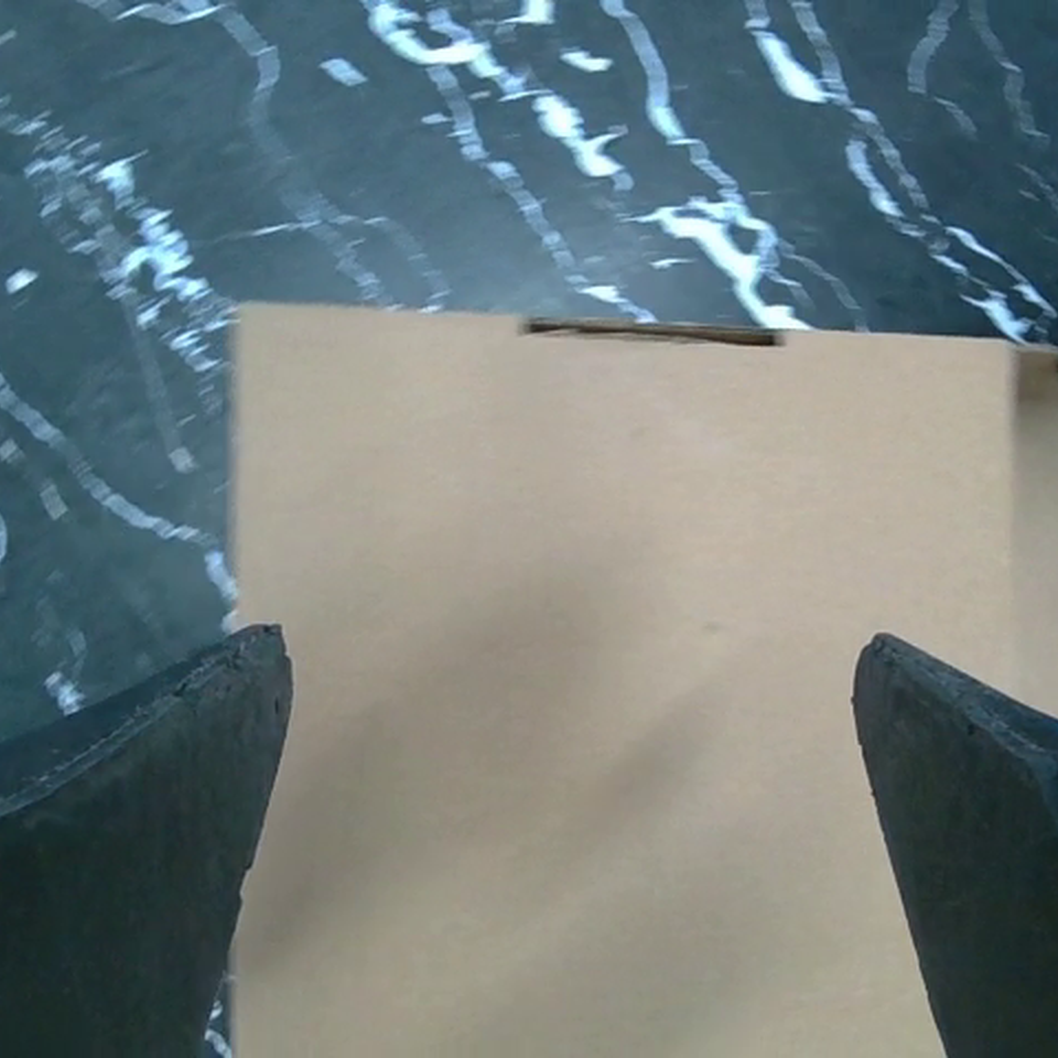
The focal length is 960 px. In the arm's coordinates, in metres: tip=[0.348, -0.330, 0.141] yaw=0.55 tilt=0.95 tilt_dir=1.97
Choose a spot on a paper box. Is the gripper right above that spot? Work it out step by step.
Paper box: at (591, 530)
Where the gripper would land: (518, 636)
Offset right in the image ≈ 0.015 m
Offset up in the image ≈ 0.023 m
Image right, in the arm's axes = (cos(yaw), sin(yaw)) = (cos(0.55), sin(0.55)) = (0.853, 0.523)
Image up, in the arm's axes = (-sin(yaw), cos(yaw)) = (-0.523, 0.853)
Move = offset right × image right + offset up × image up = 0.015 × (0.853, 0.523) + 0.023 × (-0.523, 0.853) = (0.001, 0.027) m
Goal = tip + move = (0.348, -0.330) + (0.001, 0.027) = (0.349, -0.303) m
Distance to move = √(0.001² + 0.027²) = 0.027 m
Lined up (within 0.02 m)? 0.027 ≥ 0.02, so no
